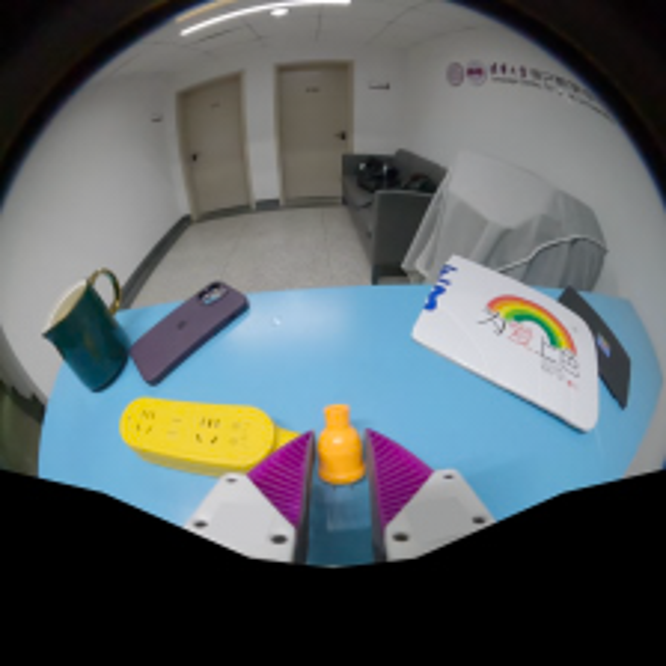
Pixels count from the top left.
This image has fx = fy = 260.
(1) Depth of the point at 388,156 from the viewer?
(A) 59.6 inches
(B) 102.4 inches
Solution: (B)
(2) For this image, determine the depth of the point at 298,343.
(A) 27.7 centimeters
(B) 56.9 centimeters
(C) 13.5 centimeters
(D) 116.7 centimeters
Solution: (A)
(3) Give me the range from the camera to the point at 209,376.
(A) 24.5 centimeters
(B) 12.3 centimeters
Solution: (A)
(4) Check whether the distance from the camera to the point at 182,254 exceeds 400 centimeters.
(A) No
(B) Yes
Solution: (A)
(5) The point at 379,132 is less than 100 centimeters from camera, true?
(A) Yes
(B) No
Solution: (B)
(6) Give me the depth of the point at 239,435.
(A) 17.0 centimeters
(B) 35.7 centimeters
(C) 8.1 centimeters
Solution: (A)
